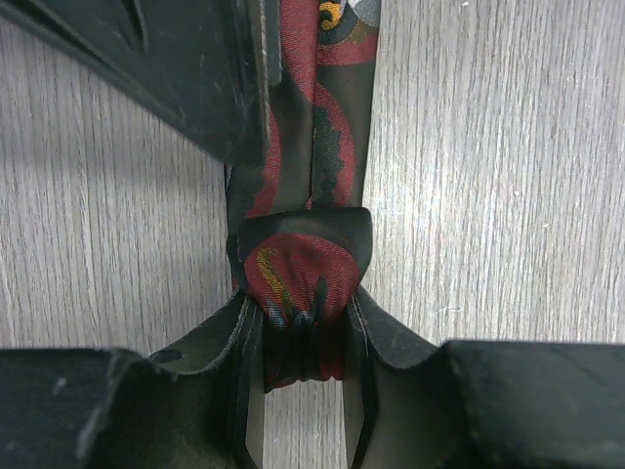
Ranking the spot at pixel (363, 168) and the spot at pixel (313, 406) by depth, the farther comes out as the spot at pixel (313, 406).
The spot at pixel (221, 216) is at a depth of 15.4 cm.
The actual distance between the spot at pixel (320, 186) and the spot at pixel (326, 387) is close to 8.8 cm.
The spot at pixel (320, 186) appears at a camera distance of 13.4 cm.
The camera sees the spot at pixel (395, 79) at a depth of 14.8 cm.
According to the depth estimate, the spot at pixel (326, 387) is 16.4 cm from the camera.
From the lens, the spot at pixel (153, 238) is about 15.5 cm away.
